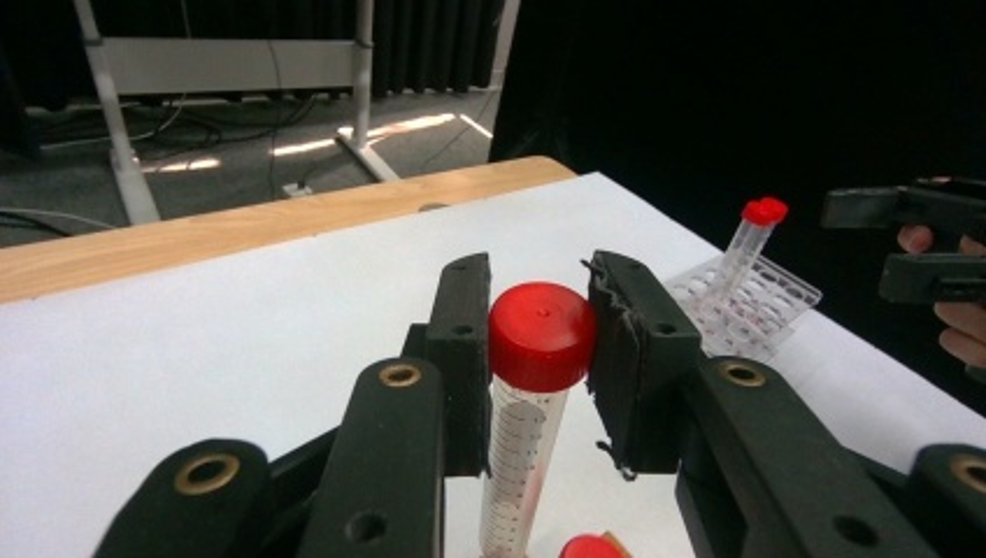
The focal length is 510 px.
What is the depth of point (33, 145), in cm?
128.3
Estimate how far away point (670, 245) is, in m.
0.580
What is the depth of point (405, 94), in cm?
246.7
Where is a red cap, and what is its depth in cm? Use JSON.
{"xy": [542, 319], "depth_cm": 9.1}
